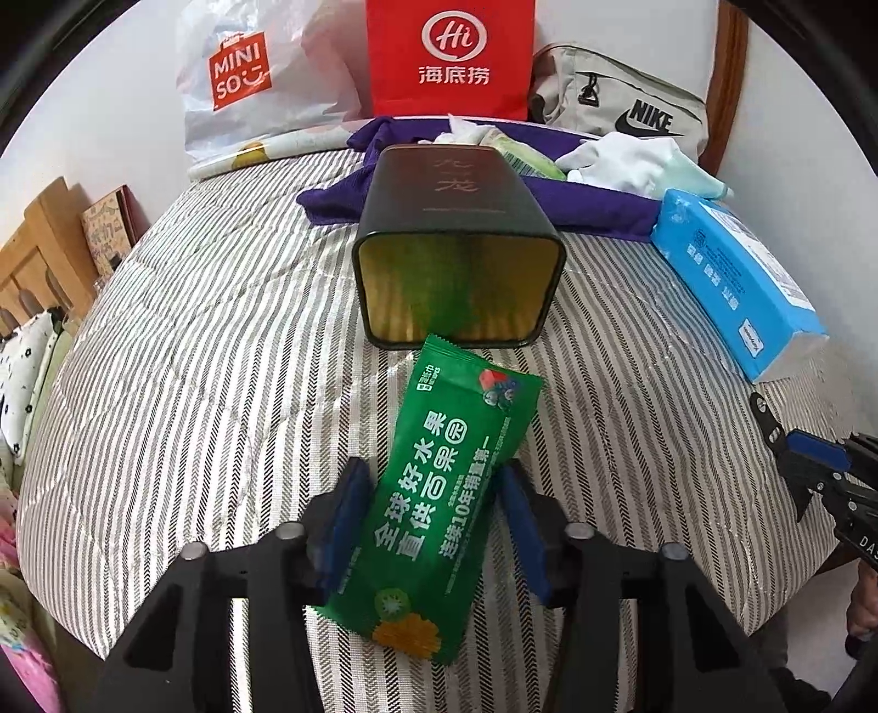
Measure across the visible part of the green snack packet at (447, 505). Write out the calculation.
Real size ≈ 4.3 cm
Endpoints: (380, 478), (490, 522)
Size in the image = √((490 - 380)² + (522 - 478)²) = 118 px
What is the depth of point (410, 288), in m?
0.128
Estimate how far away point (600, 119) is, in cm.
33.9
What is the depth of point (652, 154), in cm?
19.6
